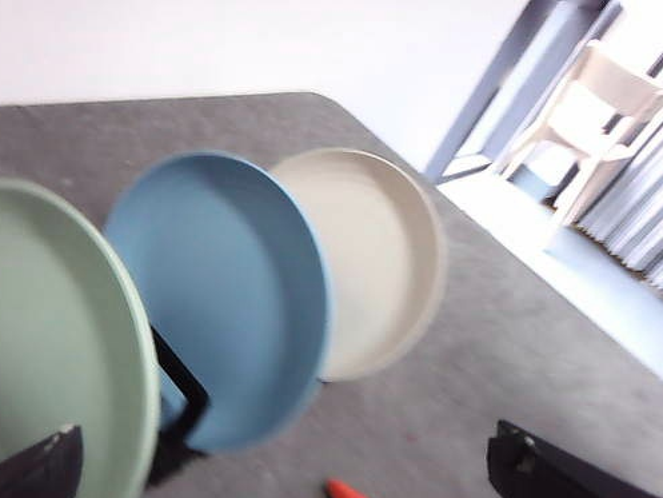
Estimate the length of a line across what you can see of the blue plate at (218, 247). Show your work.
Real size ≈ 20.4 cm
Opposite edges: (178, 157), (285, 425)
Size in the image = √((285 − 178)² + (425 − 157)²) = 289 px
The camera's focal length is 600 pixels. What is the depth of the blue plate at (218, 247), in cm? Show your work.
Distance = focal length × real size / size in the image = 600 × 20.4 / 289 = 42.4 cm
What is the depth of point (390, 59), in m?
1.136
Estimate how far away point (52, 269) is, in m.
0.338
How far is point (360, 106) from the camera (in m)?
1.191
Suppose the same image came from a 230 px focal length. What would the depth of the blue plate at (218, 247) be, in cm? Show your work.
Distance = focal length × real size / size in the image = 230 × 20.4 / 289 = 16.2 cm
